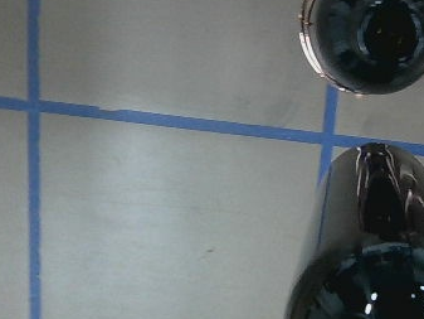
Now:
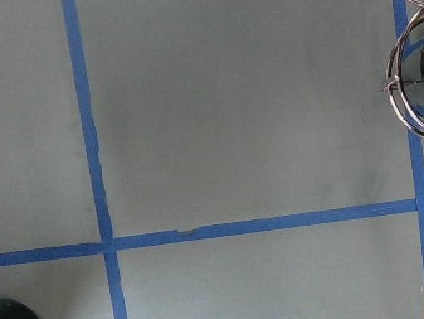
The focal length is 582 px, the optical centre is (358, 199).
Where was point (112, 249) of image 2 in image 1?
[36, 109]
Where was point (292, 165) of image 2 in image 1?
[216, 74]
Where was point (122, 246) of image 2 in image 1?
[46, 109]
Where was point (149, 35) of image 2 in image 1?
out of view
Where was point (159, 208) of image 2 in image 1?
[86, 83]
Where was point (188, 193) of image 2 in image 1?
[115, 76]
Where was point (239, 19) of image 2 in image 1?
out of view
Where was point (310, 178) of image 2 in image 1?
[229, 90]
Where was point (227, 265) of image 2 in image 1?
[138, 150]
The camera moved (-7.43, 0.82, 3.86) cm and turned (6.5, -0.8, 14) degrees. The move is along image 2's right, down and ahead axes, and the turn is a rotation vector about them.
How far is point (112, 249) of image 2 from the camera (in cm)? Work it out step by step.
In image 1: (36, 109)
Lens distortion: small
Without the rotation = (36, 109) rotated by (-6.5, 0.8, -14) degrees = (43, 254)
Parallax in x = 43 - 112 = -69 px
Pixels from centre = 43 - 358 = -315 px
Depth = (focal length * move right - pixels from centre * move ahead) / parallax = (582 * (-7.43) - (-315) * 3.86) / (-69) = (-4324.26 - (-1215.9)) / (-69) = -3108.36 / (-69) = 45.0 cm
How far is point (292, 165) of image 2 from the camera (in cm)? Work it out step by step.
In image 1: (216, 74)
Lens distortion: small
Without the rotation = (216, 74) rotated by (-6.5, 0.8, -14) degrees = (209, 178)
Parallax in x = 209 - 292 = -83 px
Pixels from centre = 209 - 358 = -149 px
Depth = (focal length * move right - pixels from centre * move ahead) / parallax = (582 * (-7.43) - (-149) * 3.86) / (-83) = (-4324.26 - (-575.14)) / (-83) = -3749.12 / (-83) = 45.2 cm
